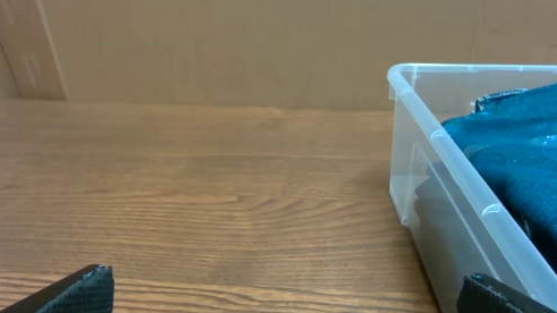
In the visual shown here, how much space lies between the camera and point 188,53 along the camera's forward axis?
589 millimetres

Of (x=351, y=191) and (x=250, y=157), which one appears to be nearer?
(x=351, y=191)

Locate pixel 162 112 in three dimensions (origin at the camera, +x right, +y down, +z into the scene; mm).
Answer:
(-188, -71, 606)

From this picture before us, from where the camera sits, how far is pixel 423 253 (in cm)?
31.1

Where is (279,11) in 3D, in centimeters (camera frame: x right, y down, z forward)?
(0.2, -21.4, 54.6)

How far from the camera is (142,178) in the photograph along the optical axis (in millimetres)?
441

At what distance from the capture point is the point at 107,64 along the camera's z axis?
0.61 metres

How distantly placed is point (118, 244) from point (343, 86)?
40.5 centimetres

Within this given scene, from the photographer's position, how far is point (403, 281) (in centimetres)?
30.4

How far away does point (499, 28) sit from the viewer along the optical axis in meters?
0.53

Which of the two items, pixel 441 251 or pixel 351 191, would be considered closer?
pixel 441 251

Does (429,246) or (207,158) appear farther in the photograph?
(207,158)

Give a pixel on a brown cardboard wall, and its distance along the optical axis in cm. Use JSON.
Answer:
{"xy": [264, 19], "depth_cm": 55.3}

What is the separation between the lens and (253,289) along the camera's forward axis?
299 millimetres

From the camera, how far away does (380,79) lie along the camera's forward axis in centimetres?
58.3

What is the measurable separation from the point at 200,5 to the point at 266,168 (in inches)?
10.93

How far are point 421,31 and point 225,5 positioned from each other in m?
0.29

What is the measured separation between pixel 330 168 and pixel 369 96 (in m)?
0.20
